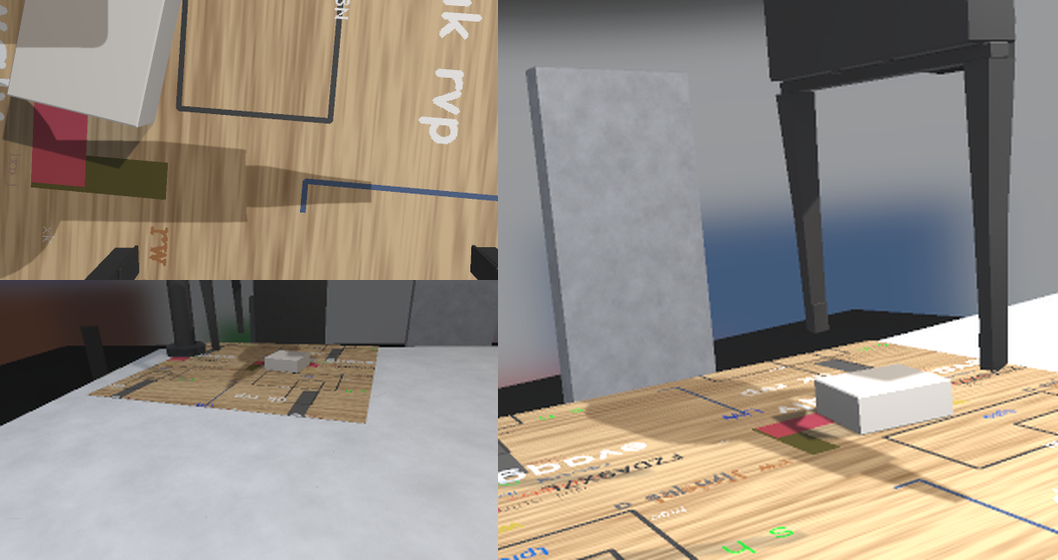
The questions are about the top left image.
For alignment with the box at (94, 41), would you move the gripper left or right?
Relative to the end effector, the box at (94, 41) falls on the left.

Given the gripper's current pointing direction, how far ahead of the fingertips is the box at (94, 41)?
The box at (94, 41) lies ahead of the gripper tips, along the gripper axis, by 0.050 m.

